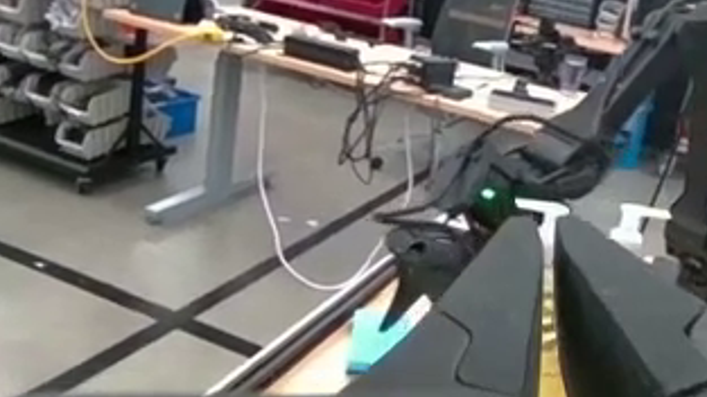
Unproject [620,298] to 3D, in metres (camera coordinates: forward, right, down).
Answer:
(0.076, 0.029, 0.011)

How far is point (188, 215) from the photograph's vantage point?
3091mm

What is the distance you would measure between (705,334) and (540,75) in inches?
107.85

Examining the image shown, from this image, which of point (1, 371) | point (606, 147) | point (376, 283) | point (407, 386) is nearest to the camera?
point (407, 386)

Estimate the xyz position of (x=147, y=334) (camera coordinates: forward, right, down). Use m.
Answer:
(2.299, -0.577, 0.389)

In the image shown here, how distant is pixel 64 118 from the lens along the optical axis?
318.2cm

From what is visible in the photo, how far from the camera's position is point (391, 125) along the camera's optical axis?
151.35 inches

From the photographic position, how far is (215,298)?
2.529m

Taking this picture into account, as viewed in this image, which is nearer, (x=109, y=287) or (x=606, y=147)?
(x=606, y=147)

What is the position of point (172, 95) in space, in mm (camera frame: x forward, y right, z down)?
(3600, -827, -490)

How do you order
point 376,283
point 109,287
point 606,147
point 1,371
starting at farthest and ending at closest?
1. point 109,287
2. point 1,371
3. point 376,283
4. point 606,147

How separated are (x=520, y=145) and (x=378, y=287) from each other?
0.994 ft

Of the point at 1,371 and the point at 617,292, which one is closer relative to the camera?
the point at 617,292

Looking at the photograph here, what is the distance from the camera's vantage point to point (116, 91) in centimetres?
313.5

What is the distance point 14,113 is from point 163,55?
0.664 meters

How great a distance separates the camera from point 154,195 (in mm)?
3240

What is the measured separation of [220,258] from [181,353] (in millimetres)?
594

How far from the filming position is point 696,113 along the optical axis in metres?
0.771

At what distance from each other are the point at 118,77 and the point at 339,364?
263.0 cm

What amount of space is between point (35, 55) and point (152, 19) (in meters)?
0.594

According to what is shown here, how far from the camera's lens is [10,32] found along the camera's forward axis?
10.402ft

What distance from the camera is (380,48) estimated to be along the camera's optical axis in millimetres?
2666

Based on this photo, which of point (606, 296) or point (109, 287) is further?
point (109, 287)
